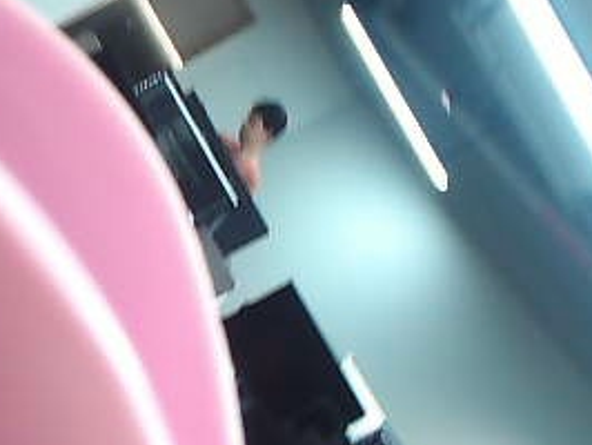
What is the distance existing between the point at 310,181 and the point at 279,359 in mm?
1935

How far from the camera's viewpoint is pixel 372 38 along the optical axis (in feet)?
17.786

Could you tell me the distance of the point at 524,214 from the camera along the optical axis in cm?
501.9

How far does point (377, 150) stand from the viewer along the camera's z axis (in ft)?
17.598

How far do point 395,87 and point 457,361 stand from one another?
4.789 feet

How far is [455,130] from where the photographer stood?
17.426ft

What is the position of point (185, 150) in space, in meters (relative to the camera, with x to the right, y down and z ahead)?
(-0.398, -0.262, 3.659)

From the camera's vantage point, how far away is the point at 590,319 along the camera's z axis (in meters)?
4.923

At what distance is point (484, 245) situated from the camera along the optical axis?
5174mm

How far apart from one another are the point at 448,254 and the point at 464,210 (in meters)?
0.251

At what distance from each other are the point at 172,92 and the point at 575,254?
219.5 centimetres

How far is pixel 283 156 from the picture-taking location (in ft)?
17.632

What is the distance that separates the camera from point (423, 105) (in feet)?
17.623

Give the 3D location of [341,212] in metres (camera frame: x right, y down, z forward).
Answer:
(0.232, -0.050, 5.260)

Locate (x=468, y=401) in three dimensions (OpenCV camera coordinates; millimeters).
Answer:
(814, 851, 4858)

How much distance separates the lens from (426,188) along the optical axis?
5.298 metres
